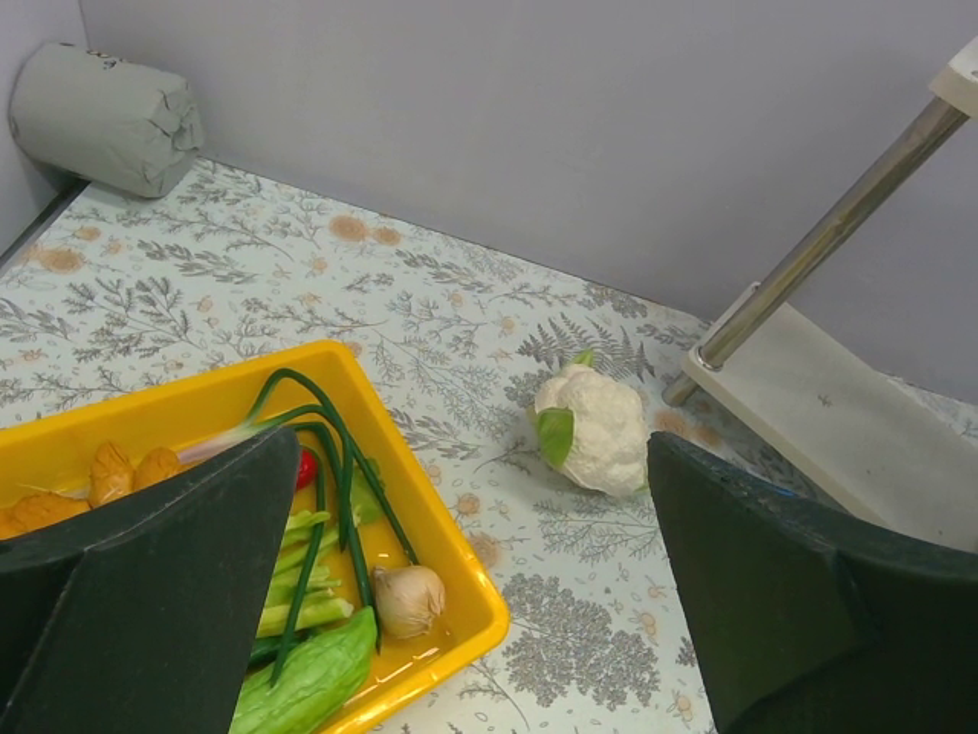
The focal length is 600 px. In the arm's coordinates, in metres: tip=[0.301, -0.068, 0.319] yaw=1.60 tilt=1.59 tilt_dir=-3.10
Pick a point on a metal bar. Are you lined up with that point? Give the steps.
Metal bar: pixel (939, 121)
Going straight down, the gripper lands at: (325, 687)
Error right in the image: about 0.291 m
Error up in the image: about 0.284 m
Image right, in the arm's axes = (cos(yaw), sin(yaw)) = (cos(1.60), sin(1.60)) = (-0.029, 1.000)
Image up, in the arm's axes = (-sin(yaw), cos(yaw)) = (-1.000, -0.029)
Move = error right * image right + error up * image up = 0.291 * (-0.029, 1.000) + 0.284 * (-1.000, -0.029) = (-0.292, 0.283) m
Target = tip + move = (0.301, -0.068) + (-0.292, 0.283) = (0.009, 0.215) m
Distance to move = sqrt((-0.292)^2 + 0.283^2) = 0.407 m
Lined up (within 0.02 m)? 0.407 >= 0.02, so no
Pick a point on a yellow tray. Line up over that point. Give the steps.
Yellow tray: pixel (46, 451)
Going straight down, the gripper lands at: (325, 687)
Error right in the image: about -0.188 m
Error up in the image: about 0.112 m
Image right, in the arm's axes = (cos(yaw), sin(yaw)) = (cos(1.60), sin(1.60)) = (-0.029, 1.000)
Image up, in the arm's axes = (-sin(yaw), cos(yaw)) = (-1.000, -0.029)
Move = error right * image right + error up * image up = -0.188 * (-0.029, 1.000) + 0.112 * (-1.000, -0.029) = (-0.107, -0.191) m
Target = tip + move = (0.301, -0.068) + (-0.107, -0.191) = (0.194, -0.259) m
Distance to move = sqrt((-0.107)^2 + (-0.191)^2) = 0.219 m
Lined up before moving (within 0.02 m)? 0.219 >= 0.02, so no
